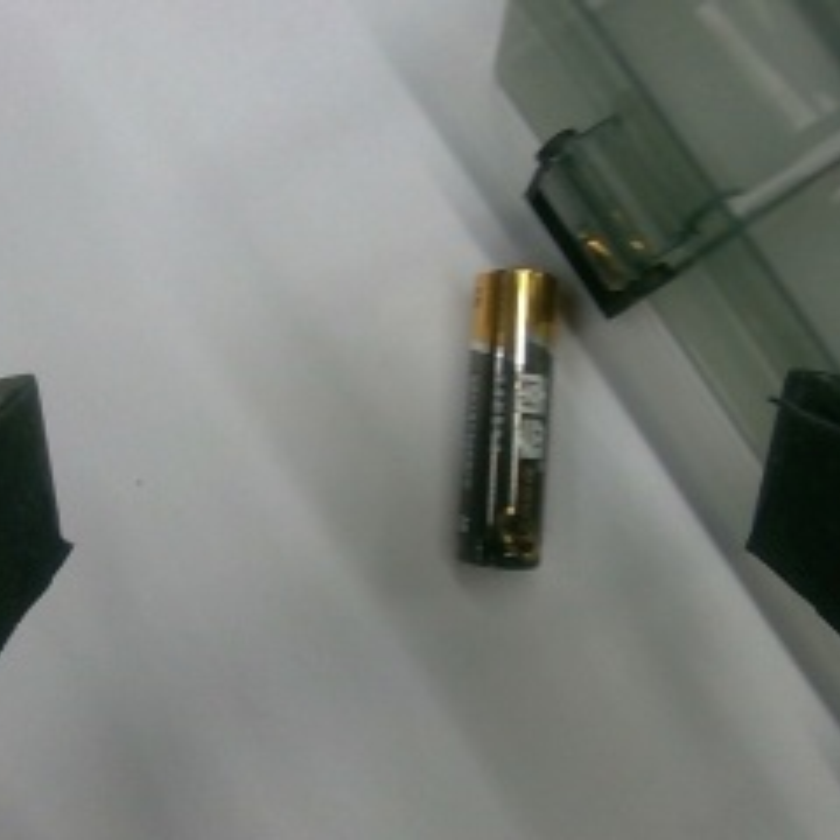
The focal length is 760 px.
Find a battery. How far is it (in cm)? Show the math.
Position in the image: (509, 418)
Edges: (496, 564), (518, 268)
Size in pixels = √((518 − 496)² + (564 − 268)²) = 297 px
True size ≈ 4.8 cm
Distance = focal length × true size / size in pixels = 760 × 4.8 / 297 = 12.3 cm
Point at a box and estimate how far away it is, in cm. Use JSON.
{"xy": [834, 194], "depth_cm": 13.3}
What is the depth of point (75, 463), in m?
0.14
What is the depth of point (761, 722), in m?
0.13
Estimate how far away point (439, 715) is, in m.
0.14
